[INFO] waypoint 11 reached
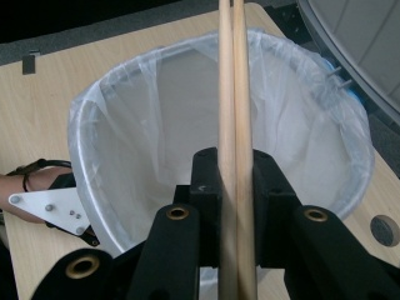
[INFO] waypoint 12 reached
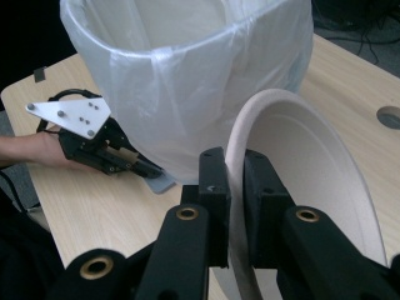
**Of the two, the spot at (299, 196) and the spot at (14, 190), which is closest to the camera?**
spot at (299, 196)

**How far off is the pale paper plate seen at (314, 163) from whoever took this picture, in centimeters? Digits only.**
19.5

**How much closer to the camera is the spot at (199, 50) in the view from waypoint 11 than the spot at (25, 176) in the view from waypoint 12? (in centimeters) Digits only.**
101.8

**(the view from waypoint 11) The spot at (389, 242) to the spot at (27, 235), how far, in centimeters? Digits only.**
54.0

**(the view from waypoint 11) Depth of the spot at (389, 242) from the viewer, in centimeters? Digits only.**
41.7

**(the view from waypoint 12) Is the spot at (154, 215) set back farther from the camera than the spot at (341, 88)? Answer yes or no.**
No

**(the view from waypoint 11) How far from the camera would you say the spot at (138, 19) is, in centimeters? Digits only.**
137.2

